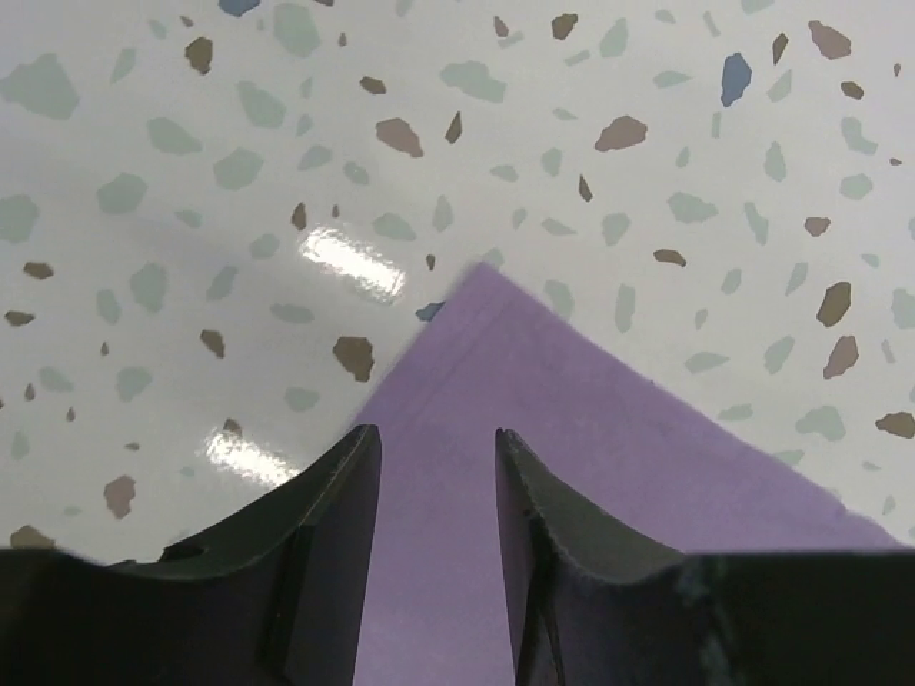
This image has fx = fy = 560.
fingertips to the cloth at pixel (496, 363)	8 cm
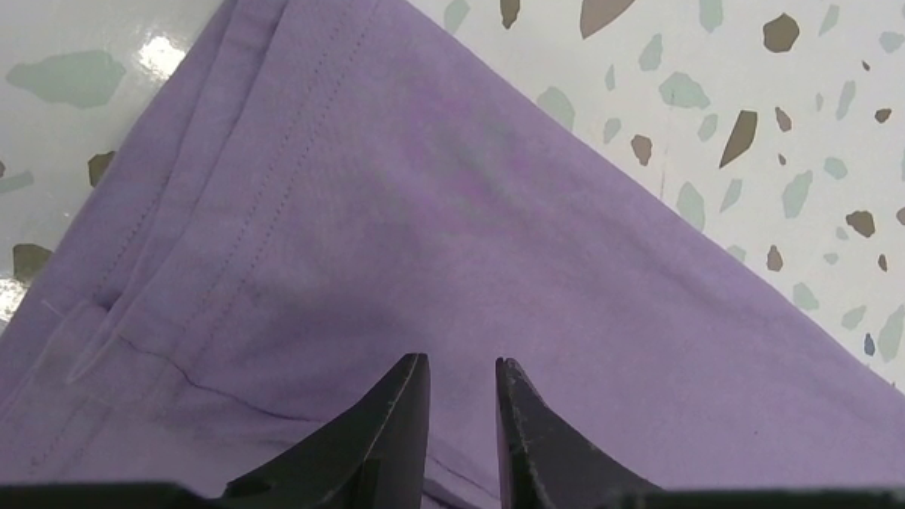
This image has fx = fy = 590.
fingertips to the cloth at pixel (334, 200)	7 cm
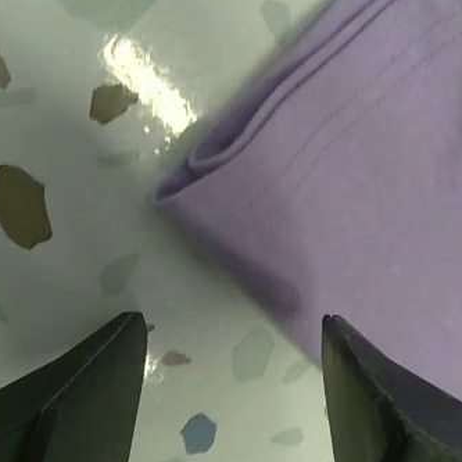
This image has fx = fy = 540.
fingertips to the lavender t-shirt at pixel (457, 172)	9 cm
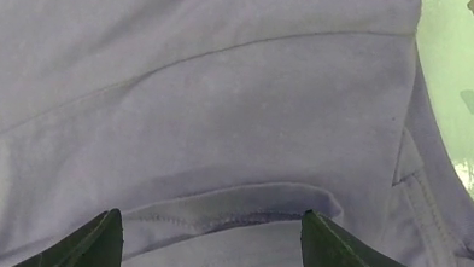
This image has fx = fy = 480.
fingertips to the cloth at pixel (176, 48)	9 cm
